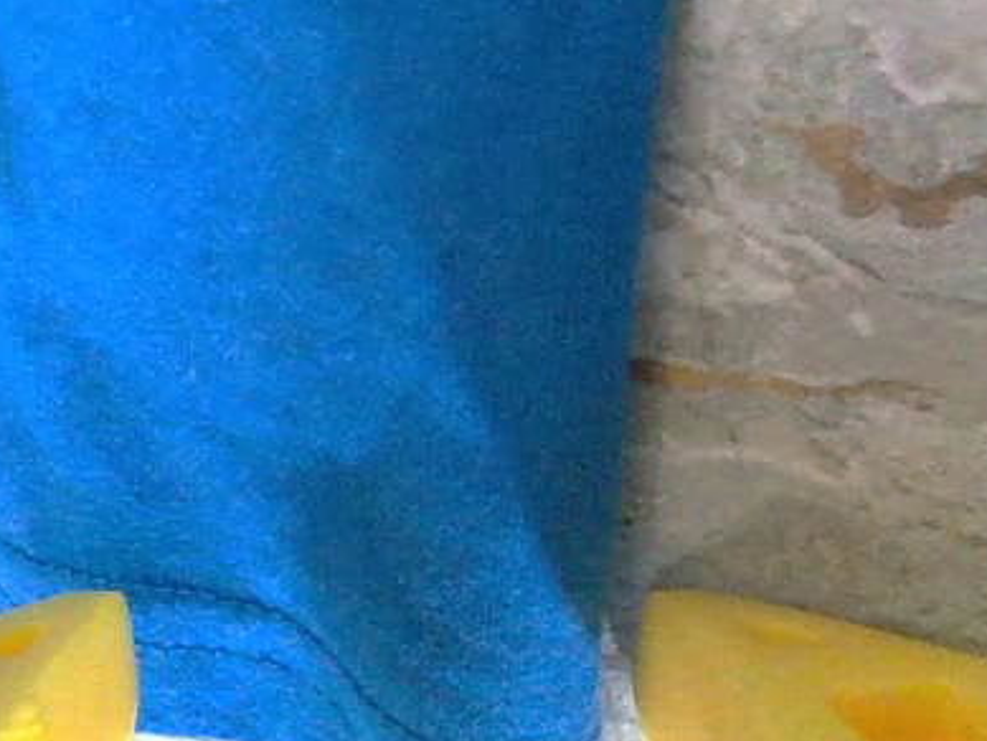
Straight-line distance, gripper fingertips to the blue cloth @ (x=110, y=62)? about 2.4 inches
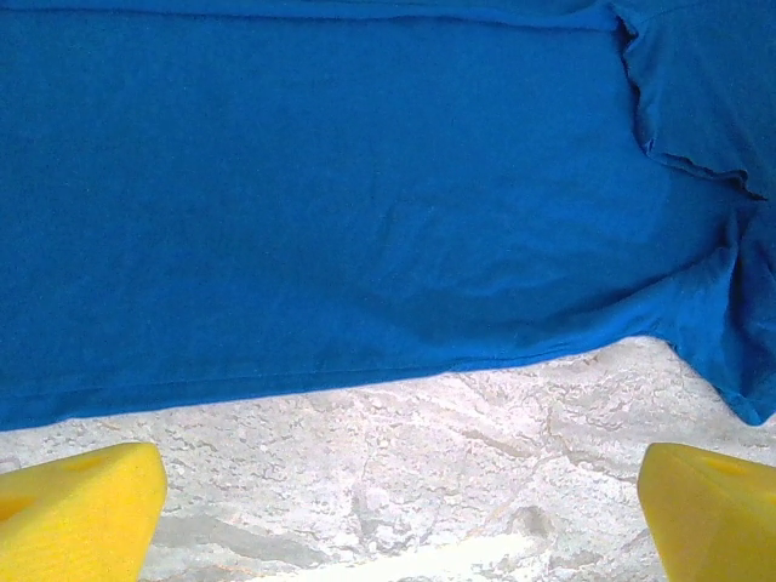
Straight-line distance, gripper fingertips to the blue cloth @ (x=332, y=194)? about 7.5 inches
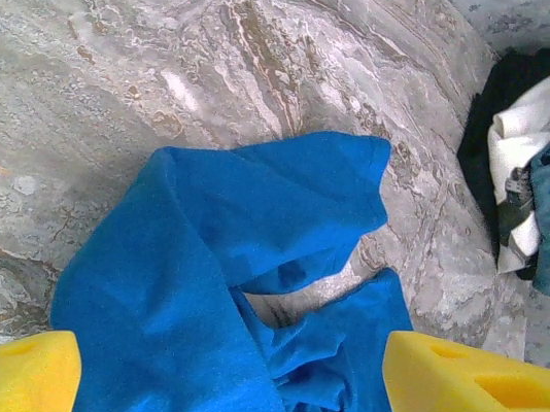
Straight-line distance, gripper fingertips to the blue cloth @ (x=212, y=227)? about 5.8 inches
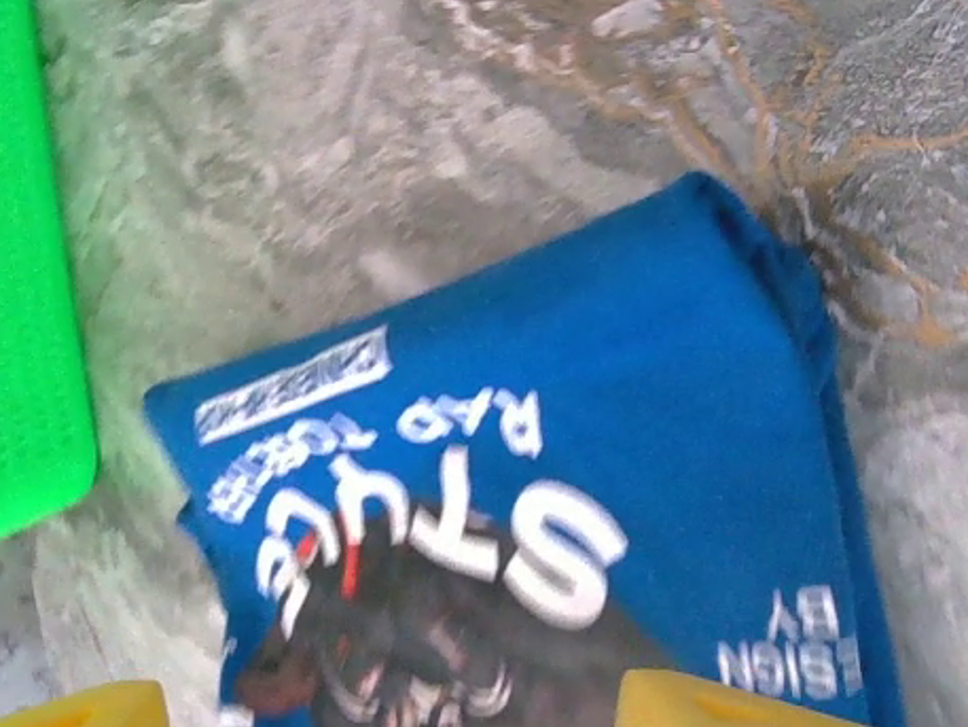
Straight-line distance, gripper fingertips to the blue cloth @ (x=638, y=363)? about 3.6 inches
